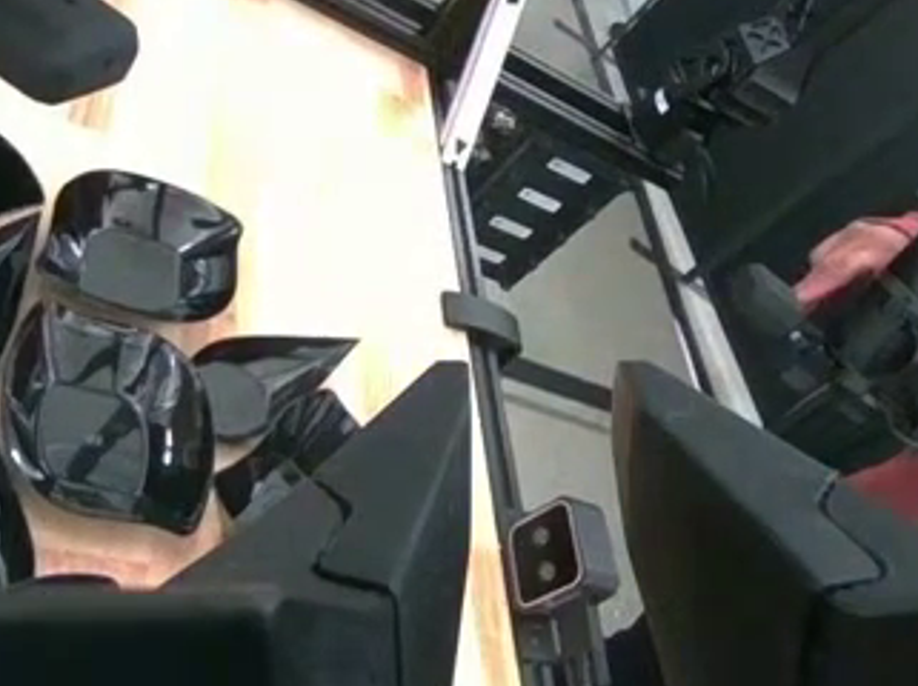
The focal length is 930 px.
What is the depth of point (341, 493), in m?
0.07
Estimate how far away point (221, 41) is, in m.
0.60
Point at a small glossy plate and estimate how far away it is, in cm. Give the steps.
Position in the image: (144, 241)
Opposite edges: (52, 222), (235, 270)
Span in pixels = sqrt((235 - 52)^2 + (270 - 222)^2) = 189 px
Physical span: about 8.5 cm
Distance from the camera = focal length * physical span / span in pixels = 930 * 8.5 / 189 = 41.8 cm
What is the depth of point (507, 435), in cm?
53.8
